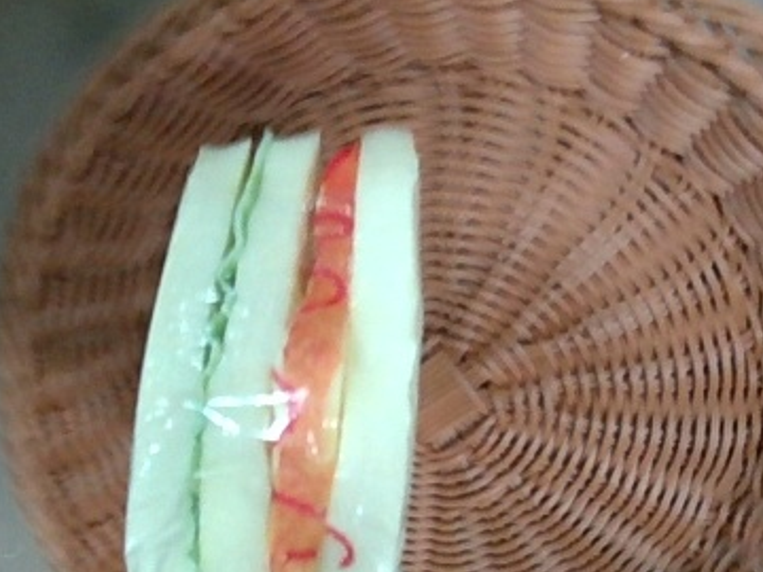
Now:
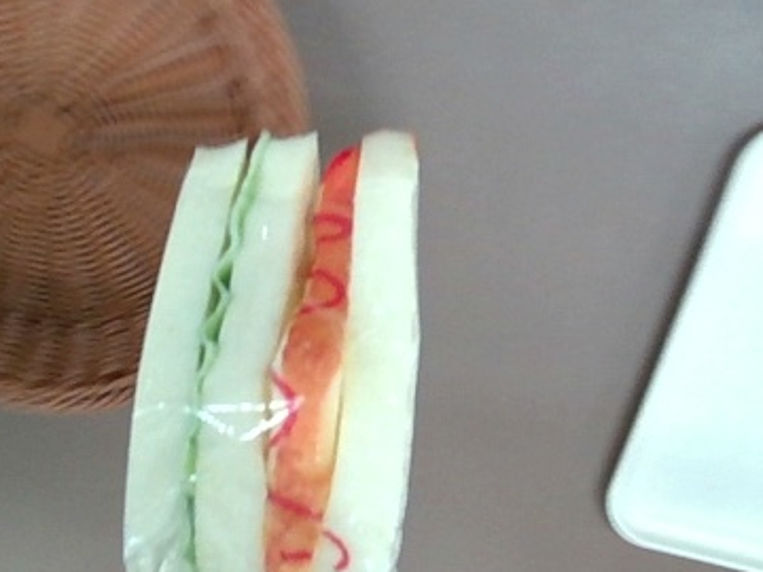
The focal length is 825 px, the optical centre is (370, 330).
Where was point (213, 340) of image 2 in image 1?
moved
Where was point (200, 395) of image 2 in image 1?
moved
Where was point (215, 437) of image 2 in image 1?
moved
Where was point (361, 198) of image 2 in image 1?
moved
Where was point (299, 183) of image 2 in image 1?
moved
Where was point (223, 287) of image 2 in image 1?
moved
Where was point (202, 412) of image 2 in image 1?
moved
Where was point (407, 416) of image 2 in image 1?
moved
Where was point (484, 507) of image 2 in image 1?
out of view
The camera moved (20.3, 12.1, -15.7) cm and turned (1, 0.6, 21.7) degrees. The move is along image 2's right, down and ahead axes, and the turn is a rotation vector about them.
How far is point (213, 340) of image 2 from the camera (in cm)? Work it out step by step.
Match in image 1: it moved, so can't triangulate
Estimated depth ~ 14.1 cm
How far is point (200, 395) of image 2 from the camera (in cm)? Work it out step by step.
Match in image 1: it moved, so can't triangulate
Estimated depth ~ 13.6 cm
